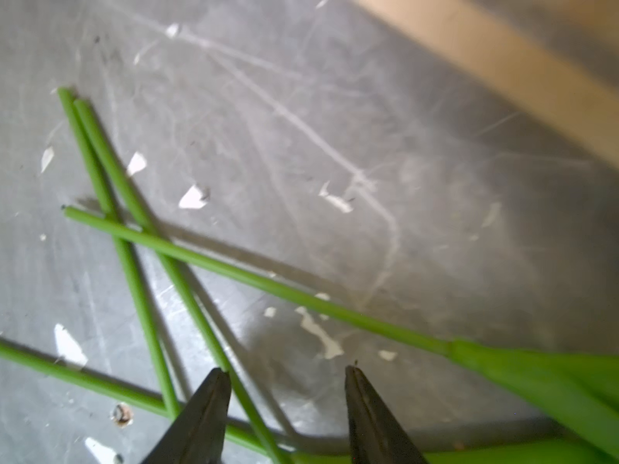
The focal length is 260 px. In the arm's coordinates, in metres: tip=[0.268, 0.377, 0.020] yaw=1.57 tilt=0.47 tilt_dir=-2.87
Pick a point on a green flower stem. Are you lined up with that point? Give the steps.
Green flower stem: pixel (144, 308)
Going straight down, the gripper lands at: (285, 365)
Gap right in the image ~ -0.062 m
Gap up in the image ~ 0.020 m
Image right, in the arm's axes = (cos(yaw), sin(yaw)) = (cos(1.57), sin(1.57)) = (0.001, 1.000)
Image up, in the arm's axes = (-sin(yaw), cos(yaw)) = (-1.000, 0.001)
Move = gap right * image right + gap up * image up = -0.062 * (0.001, 1.000) + 0.020 * (-1.000, 0.001) = (-0.020, -0.062) m
New position = tip + move = (0.268, 0.377) + (-0.020, -0.062) = (0.248, 0.315) m
Length of the move = sqrt((-0.020)**2 + (-0.062)**2) = 0.065 m
Lined up (within 0.02 m)? 0.065 >= 0.02, so no
